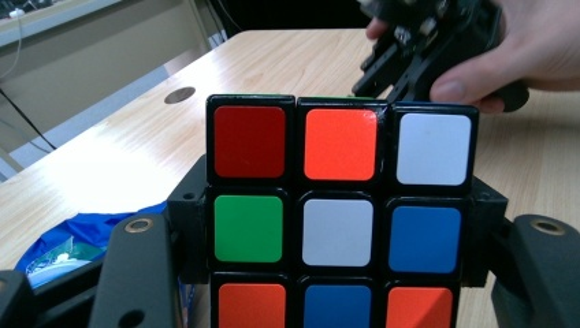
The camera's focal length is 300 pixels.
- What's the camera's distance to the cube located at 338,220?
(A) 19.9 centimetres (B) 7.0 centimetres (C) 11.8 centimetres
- (B)
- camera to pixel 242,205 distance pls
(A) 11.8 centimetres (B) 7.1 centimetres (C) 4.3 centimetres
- (B)
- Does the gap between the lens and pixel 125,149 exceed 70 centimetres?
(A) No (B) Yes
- (A)
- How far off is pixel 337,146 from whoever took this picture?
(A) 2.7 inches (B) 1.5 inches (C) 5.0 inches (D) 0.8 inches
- (A)
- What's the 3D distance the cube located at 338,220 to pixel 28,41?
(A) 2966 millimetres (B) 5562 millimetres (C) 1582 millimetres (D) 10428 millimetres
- (C)
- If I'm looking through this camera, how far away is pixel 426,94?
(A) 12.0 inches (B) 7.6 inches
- (B)
